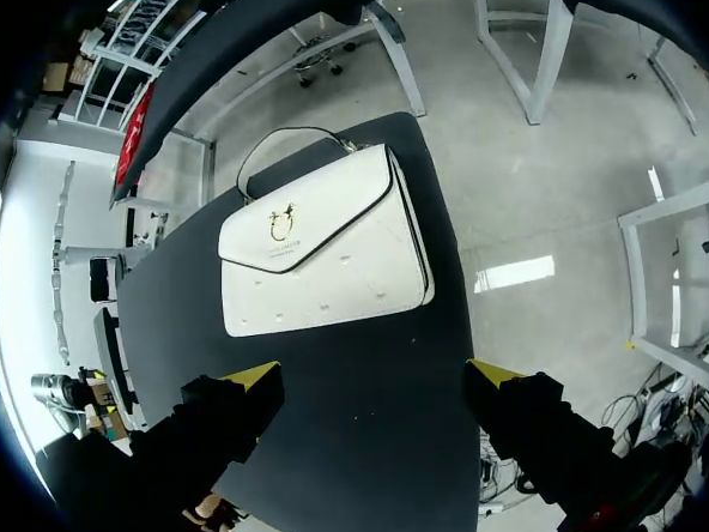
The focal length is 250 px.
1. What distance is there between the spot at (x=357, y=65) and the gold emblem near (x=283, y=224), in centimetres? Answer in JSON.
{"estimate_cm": 142.5}
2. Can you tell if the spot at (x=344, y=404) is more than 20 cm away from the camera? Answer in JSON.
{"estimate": true}
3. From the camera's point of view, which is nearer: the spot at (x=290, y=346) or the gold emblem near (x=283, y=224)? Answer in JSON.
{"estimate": "gold emblem near (x=283, y=224)"}
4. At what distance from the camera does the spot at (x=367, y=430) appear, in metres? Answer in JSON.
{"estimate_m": 0.233}
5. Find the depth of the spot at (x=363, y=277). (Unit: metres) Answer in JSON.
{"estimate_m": 0.173}
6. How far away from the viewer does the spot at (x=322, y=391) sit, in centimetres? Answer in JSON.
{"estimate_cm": 25.6}
